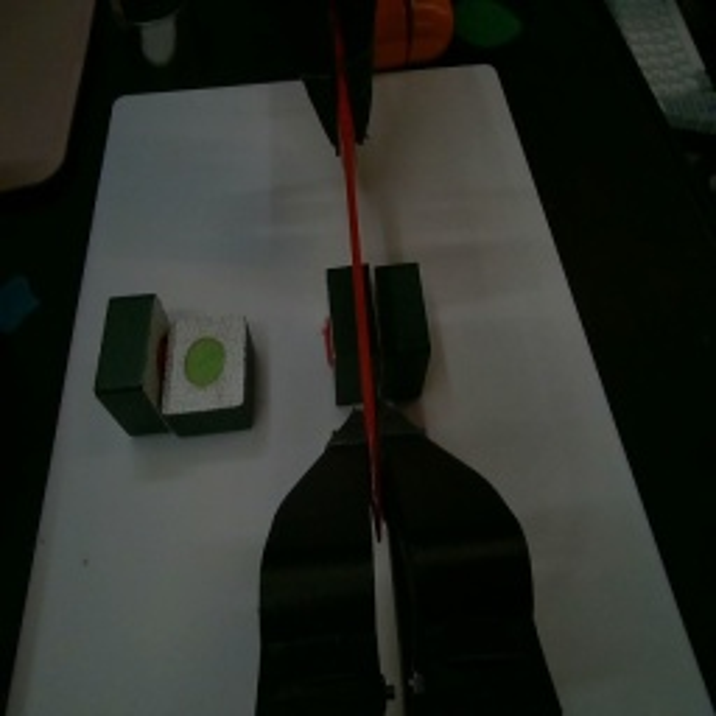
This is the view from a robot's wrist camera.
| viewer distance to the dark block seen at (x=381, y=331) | 15.5 centimetres. |
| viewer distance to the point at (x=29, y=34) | 26.8 centimetres. |
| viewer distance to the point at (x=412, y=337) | 15.2 centimetres. |
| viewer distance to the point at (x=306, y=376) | 18.0 centimetres. |
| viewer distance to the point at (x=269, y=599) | 6.8 centimetres. |
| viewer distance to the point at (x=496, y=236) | 21.3 centimetres. |
